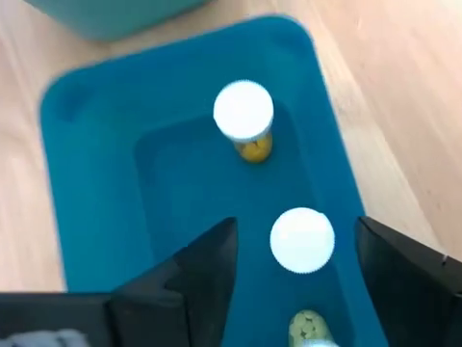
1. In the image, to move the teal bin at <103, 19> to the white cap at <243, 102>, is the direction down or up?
down
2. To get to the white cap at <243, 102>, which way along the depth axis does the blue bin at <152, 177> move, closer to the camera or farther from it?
closer
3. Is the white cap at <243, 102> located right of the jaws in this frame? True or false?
False
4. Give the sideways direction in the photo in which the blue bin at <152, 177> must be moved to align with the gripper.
right
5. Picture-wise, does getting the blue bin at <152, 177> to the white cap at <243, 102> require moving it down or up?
up
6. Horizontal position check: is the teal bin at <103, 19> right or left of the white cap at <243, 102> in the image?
left
